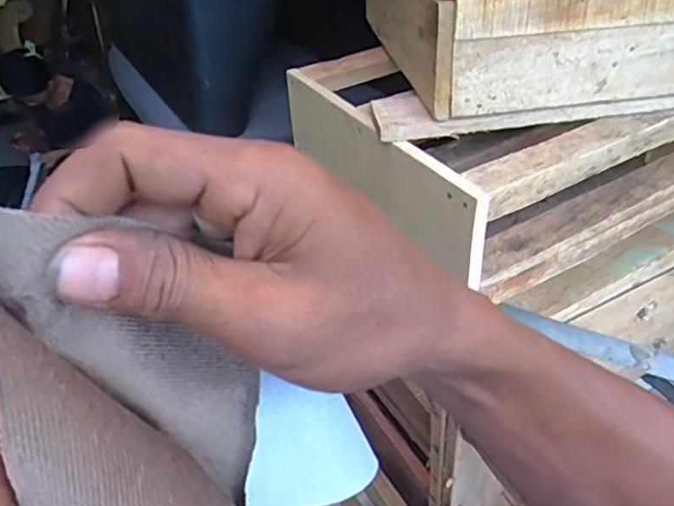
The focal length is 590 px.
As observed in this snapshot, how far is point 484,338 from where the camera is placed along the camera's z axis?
20.6 cm

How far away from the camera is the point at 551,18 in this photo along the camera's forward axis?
0.666 m

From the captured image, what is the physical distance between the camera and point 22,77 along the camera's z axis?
6.999ft

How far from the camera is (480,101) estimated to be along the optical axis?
2.367 ft

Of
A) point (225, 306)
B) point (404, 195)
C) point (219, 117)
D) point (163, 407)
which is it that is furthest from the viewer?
point (219, 117)

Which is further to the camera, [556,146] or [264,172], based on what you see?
[556,146]

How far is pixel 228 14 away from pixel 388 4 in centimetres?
43.9

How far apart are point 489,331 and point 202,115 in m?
1.148

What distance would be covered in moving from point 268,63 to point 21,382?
48.29 inches

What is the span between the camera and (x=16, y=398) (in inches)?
5.91

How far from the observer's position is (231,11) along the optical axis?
1.188 m

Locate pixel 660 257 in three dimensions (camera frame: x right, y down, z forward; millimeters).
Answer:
(536, 8, 943)

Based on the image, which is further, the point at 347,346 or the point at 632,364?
the point at 632,364

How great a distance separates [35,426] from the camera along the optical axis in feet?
0.503

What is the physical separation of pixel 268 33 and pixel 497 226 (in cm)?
66.5

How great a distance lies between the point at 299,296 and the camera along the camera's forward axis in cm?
16.9

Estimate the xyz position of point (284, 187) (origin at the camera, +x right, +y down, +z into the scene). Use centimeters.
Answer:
(-1.5, -1.9, 17.1)

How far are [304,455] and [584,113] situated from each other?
2.230ft

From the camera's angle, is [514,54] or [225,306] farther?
[514,54]

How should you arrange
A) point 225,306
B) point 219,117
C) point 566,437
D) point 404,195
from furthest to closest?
point 219,117, point 404,195, point 566,437, point 225,306

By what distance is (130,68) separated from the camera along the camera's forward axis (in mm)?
1727

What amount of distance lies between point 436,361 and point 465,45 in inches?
22.24

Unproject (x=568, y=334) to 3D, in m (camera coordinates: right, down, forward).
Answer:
(0.325, 0.115, 0.809)
